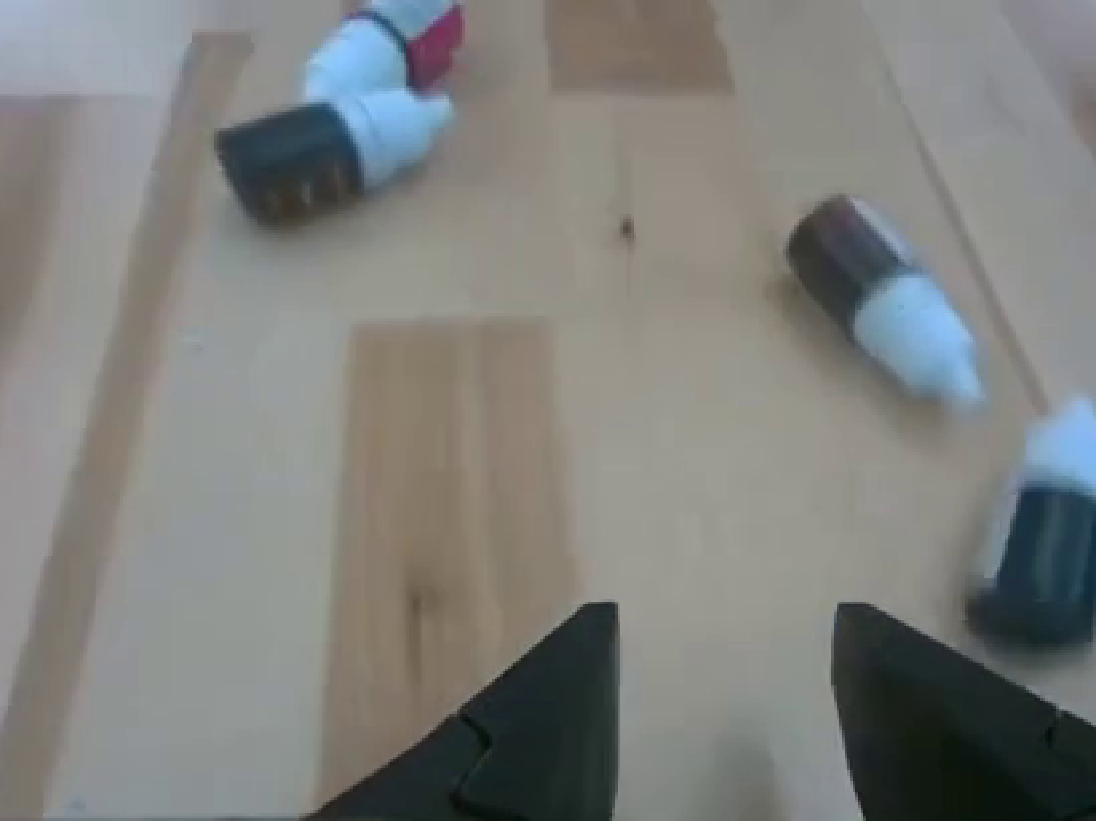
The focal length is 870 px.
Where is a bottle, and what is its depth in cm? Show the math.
Pixel: (864, 279)
Opposite edges: (806, 217), (982, 393)
Size in the image = sqrt((982 - 806)^2 + (393 - 217)^2) = 249 px
True size: about 4.8 cm
Distance from the camera = focal length * true size / size in the image = 870 * 4.8 / 249 = 16.8 cm
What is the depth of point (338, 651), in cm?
13.0
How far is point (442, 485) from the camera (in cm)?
14.8
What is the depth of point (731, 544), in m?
0.146
